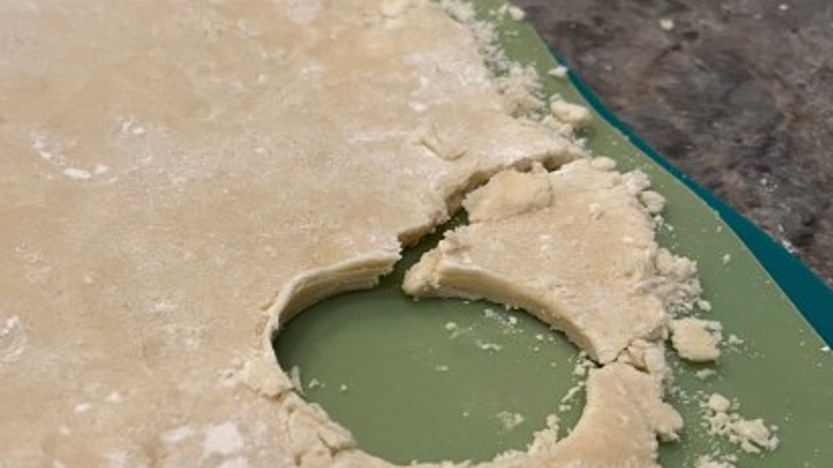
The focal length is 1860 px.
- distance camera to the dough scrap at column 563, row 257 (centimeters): 39.6
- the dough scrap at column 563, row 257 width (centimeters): 3.6
